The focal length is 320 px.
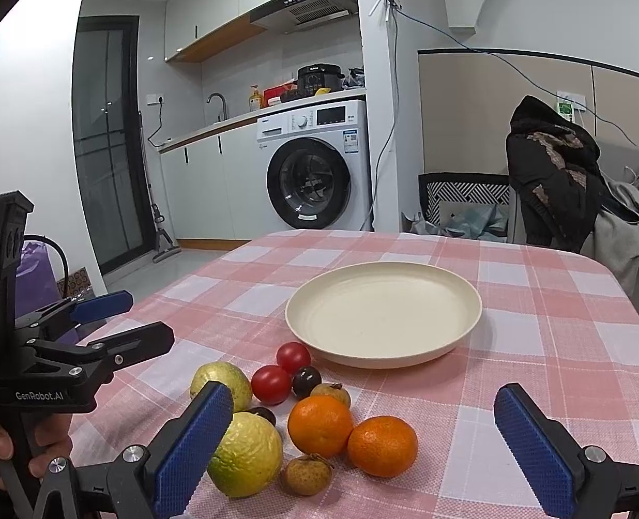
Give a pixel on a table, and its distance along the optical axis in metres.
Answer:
(556, 303), 0.300 metres

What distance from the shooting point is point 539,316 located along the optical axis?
0.286 metres

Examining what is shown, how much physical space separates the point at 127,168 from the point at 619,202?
318.7 cm

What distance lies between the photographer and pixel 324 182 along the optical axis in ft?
6.194

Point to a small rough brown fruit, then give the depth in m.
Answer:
[306, 475], 0.150 m

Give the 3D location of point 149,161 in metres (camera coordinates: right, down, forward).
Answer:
(-1.464, -0.865, 2.330)

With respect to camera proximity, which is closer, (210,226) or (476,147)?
(476,147)

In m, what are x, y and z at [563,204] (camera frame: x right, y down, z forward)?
(0.798, -0.214, 0.818)

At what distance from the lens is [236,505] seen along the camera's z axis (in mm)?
149

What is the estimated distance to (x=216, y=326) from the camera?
1.212 feet

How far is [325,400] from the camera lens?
190 mm

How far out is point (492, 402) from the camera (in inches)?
7.73

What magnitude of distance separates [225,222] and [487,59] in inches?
83.03

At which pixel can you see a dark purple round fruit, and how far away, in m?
(306, 382), 0.235 m

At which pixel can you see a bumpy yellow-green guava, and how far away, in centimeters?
(248, 453), 14.9 centimeters

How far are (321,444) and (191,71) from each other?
311.5 centimetres

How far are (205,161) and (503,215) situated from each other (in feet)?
6.873

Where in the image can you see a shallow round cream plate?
(468, 313)

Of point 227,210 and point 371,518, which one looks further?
point 227,210

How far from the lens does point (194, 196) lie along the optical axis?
2.406 meters

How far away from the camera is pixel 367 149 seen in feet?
5.253

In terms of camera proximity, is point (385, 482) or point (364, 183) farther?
point (364, 183)
